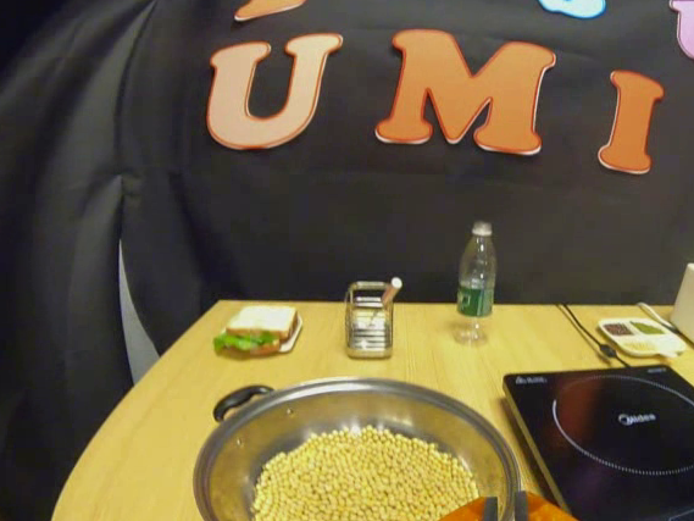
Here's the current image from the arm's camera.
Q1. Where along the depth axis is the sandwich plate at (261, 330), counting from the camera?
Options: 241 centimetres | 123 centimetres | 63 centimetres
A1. 63 centimetres

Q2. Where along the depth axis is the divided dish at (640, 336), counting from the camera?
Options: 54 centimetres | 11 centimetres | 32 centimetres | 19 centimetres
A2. 54 centimetres

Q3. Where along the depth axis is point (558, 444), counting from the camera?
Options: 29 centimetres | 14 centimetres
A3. 29 centimetres

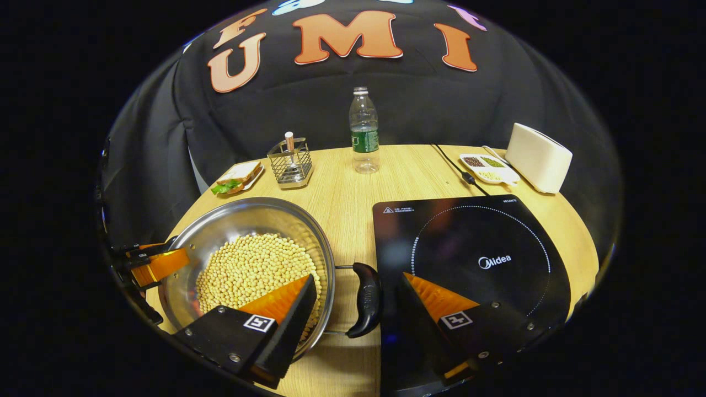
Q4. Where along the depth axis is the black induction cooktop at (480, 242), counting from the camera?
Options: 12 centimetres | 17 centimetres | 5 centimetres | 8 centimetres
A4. 17 centimetres

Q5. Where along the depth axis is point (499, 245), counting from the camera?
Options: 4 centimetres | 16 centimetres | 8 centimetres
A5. 16 centimetres

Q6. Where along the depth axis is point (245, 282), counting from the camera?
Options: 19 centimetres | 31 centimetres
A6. 19 centimetres

